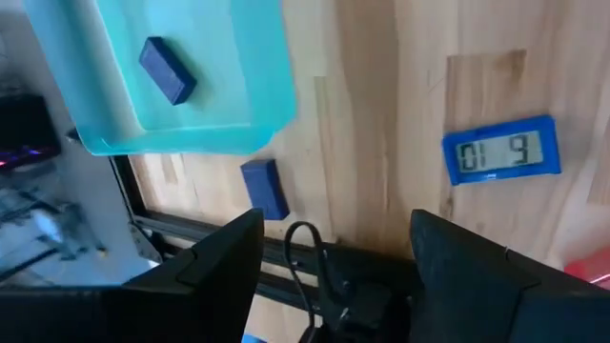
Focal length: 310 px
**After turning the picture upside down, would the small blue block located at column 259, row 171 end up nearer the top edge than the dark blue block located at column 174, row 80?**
Yes.

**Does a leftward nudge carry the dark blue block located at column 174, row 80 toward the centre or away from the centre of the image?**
Away from the centre.

